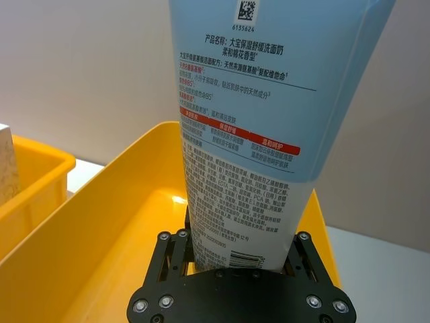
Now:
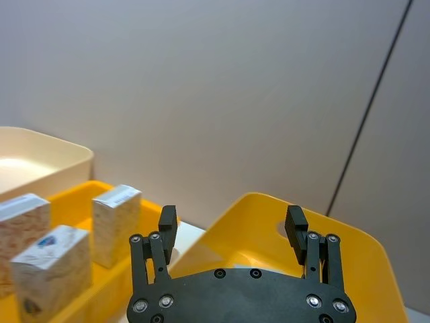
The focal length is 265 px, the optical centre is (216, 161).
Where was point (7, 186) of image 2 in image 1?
out of view
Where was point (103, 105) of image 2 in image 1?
out of view
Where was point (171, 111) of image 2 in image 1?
[47, 11]
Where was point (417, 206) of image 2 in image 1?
[339, 127]
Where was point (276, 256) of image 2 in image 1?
hidden
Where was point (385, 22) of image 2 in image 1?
out of view
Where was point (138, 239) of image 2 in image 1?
on the gripper
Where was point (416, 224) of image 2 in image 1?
[336, 146]
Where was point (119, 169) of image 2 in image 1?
out of view
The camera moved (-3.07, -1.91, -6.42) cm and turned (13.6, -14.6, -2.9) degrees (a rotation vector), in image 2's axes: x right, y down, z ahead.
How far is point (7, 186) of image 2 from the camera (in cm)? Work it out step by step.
In image 1: out of view, so can't triangulate
Depth ≈ 50.1 cm
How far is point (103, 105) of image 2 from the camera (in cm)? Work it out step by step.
In image 1: out of view, so can't triangulate
Depth ≈ 51.1 cm
